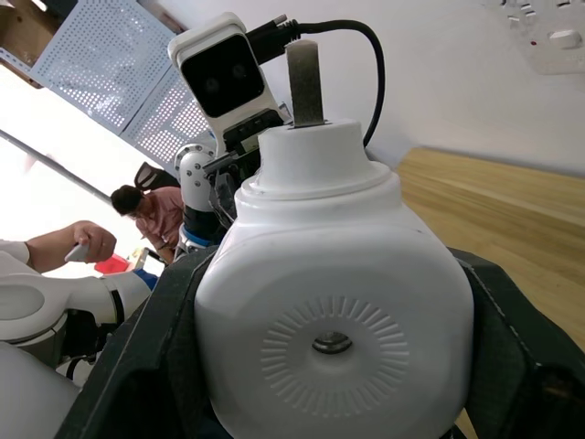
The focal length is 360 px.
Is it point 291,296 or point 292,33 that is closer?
point 291,296

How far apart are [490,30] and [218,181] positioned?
337 mm

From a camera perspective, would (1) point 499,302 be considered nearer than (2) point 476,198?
Yes

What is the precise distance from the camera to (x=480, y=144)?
591 mm

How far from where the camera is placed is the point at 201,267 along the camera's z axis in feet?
0.27

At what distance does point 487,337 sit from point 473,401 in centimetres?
1.5

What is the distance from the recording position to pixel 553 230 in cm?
39.5

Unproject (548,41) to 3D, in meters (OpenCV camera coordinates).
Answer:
(0.231, -0.161, 0.320)

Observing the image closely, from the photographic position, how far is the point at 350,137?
0.07 meters

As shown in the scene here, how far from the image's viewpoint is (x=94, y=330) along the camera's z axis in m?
0.32

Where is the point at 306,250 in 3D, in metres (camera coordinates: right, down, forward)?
(0.002, 0.006, 0.066)

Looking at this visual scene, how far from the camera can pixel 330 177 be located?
0.228 ft

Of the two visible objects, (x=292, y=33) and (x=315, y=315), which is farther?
(x=292, y=33)

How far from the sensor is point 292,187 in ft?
0.23

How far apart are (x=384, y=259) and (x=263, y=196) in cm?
2.6

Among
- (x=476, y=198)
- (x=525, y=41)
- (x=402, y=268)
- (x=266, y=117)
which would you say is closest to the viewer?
(x=402, y=268)

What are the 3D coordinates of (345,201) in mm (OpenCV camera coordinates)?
(10, -3, 68)

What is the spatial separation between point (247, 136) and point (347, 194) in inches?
6.04

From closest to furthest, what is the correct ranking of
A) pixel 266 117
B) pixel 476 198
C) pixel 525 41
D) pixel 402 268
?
pixel 402 268 → pixel 266 117 → pixel 525 41 → pixel 476 198

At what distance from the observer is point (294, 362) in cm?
7.4

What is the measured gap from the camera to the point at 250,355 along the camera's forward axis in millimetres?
71

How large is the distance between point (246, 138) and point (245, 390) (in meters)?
0.16
